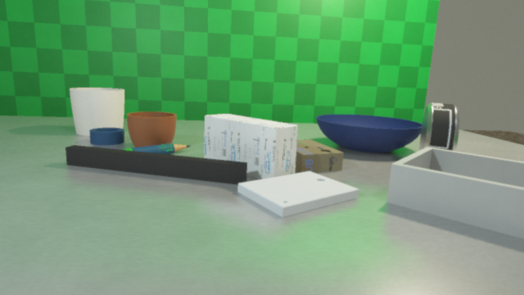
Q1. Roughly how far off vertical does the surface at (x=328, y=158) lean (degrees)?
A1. 0°

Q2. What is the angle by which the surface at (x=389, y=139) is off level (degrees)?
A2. 56°

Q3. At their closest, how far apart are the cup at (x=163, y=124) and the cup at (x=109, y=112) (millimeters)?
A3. 89 millimetres

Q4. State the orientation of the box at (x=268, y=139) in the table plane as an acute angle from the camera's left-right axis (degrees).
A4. 42°

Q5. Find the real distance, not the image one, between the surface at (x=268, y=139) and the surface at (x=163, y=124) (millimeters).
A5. 181 millimetres

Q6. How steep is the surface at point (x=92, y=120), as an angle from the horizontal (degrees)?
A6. 85°

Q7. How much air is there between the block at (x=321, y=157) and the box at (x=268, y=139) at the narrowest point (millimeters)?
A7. 18 millimetres

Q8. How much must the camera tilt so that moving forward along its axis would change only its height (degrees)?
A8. 78°

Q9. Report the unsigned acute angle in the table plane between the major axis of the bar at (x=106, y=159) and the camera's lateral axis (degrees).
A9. 13°

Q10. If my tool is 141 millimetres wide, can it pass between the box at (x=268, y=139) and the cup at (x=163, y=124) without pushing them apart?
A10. No

